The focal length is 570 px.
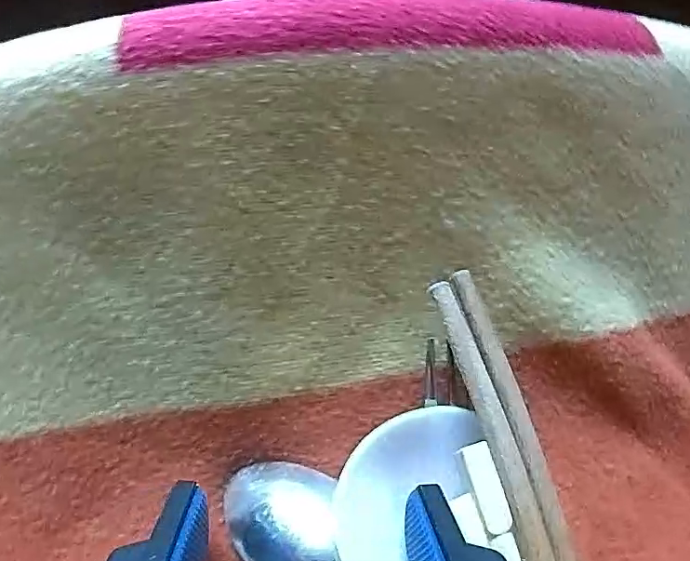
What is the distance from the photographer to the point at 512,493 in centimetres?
11.5

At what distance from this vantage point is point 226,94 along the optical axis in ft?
0.43

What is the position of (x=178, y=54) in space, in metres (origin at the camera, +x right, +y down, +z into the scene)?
(-0.039, -0.056, 0.128)

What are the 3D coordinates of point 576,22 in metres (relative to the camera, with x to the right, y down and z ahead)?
(0.070, -0.080, 0.153)

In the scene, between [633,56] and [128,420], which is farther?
[633,56]

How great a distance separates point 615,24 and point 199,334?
0.16 m

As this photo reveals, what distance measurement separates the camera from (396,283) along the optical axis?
145 millimetres

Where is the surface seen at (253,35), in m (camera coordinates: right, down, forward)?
(-0.021, -0.061, 0.132)

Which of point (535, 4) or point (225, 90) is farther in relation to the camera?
point (535, 4)

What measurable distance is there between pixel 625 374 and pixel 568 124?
7.2 cm

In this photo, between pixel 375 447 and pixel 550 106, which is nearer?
pixel 375 447

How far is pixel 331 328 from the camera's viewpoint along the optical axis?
0.14 m

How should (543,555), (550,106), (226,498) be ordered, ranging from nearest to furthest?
(543,555) → (226,498) → (550,106)

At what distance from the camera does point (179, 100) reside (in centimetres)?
12.9

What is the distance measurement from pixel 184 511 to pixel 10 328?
6.6 cm

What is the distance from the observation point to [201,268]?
0.13 m

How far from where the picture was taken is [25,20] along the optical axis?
718 mm

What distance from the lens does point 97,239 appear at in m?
0.13

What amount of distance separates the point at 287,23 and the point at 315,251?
59mm

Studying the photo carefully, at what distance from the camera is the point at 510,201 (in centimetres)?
14.9

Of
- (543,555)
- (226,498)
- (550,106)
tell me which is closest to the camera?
(543,555)

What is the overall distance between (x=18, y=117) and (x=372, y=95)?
3.42 inches
